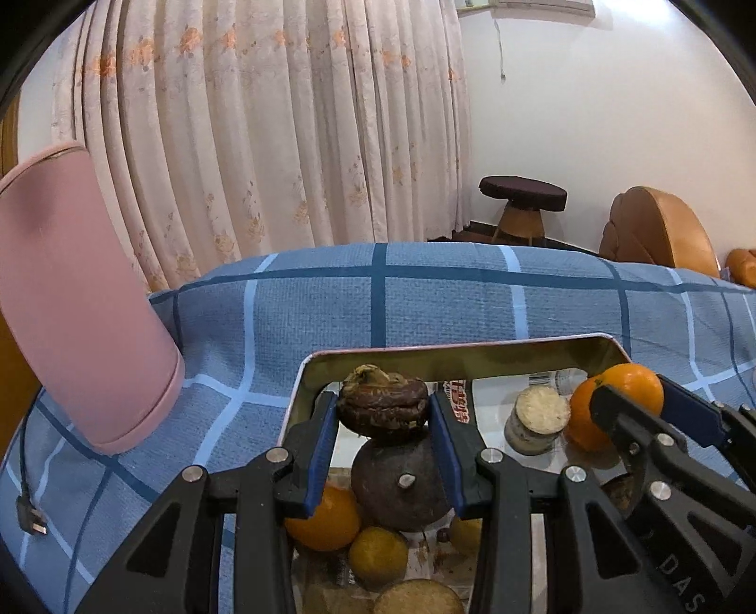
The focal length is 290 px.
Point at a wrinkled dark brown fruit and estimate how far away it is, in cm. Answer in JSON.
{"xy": [384, 409], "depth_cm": 10.5}
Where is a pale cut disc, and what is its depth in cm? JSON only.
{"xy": [541, 410], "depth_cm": 13.3}
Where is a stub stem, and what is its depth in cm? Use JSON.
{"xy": [408, 479], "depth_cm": 9.8}
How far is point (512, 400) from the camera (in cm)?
16.9
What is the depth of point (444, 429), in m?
0.09
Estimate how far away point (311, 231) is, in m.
1.08
